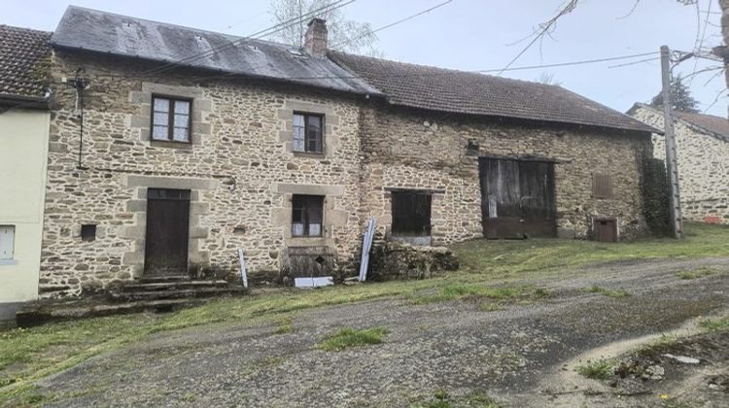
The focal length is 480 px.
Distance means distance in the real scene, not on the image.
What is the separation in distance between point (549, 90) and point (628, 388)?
709 inches

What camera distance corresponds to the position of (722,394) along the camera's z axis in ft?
10.4

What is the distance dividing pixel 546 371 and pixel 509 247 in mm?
10408

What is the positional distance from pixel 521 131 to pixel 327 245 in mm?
7738

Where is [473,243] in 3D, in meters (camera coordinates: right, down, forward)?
(3.26, 1.18, 14.27)

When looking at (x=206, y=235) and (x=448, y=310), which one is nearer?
(x=448, y=310)

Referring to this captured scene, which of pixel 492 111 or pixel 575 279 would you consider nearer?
pixel 575 279

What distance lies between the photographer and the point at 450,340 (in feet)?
15.4

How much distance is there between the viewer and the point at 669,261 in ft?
33.4

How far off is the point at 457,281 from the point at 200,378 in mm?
6312

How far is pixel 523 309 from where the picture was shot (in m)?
6.00

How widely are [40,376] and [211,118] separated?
7496 millimetres

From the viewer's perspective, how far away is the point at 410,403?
3.24m

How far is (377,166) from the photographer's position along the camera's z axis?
44.6 ft

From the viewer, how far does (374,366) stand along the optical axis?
13.5ft

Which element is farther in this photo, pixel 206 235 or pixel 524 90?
pixel 524 90

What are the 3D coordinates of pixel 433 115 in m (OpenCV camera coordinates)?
(2.07, -2.69, 14.48)

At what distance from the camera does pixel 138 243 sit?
1057 cm

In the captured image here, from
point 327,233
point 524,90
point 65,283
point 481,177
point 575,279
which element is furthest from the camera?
point 524,90

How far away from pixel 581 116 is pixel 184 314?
14662 millimetres

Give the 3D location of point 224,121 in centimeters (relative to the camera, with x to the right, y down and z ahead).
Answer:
(-342, -200, 1165)

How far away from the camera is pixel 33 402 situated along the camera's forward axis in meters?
4.06

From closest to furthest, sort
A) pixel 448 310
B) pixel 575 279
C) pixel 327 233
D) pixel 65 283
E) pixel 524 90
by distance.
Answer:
pixel 448 310, pixel 575 279, pixel 65 283, pixel 327 233, pixel 524 90
